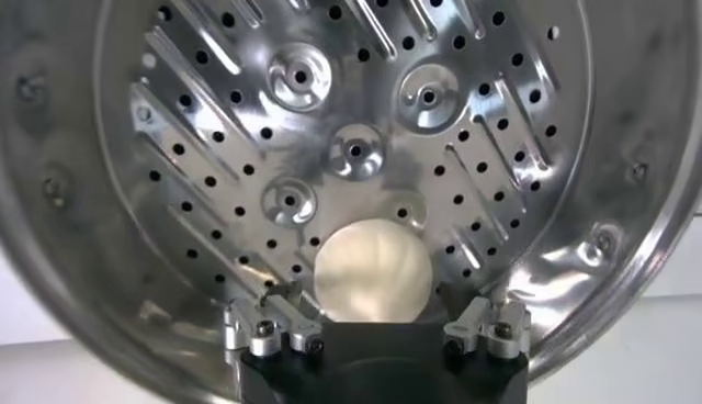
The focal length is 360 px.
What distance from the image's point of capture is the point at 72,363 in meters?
0.42

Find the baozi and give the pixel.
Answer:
[372,270]

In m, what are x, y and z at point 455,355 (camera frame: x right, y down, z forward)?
(0.041, 0.061, 0.148)

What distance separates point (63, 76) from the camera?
15.8cm

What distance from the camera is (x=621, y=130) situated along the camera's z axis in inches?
7.66

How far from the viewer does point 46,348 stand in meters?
0.42

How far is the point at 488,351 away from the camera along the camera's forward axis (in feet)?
0.49

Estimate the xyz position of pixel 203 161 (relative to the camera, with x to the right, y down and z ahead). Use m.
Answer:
(-0.087, -0.026, 0.209)

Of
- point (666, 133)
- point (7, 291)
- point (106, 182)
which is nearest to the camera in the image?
point (666, 133)

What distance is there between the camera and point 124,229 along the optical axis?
21.0 centimetres

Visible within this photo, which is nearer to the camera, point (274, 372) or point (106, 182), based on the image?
point (274, 372)

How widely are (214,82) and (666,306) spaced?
595mm

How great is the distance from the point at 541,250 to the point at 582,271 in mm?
35

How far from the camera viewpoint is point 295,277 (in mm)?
250

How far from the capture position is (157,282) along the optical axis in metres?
0.22

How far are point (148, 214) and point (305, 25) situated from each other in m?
0.14

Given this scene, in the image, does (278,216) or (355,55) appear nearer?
(355,55)

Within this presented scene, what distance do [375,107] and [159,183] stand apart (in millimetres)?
134

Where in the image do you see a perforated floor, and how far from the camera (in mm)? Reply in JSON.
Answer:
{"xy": [221, 143], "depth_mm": 205}
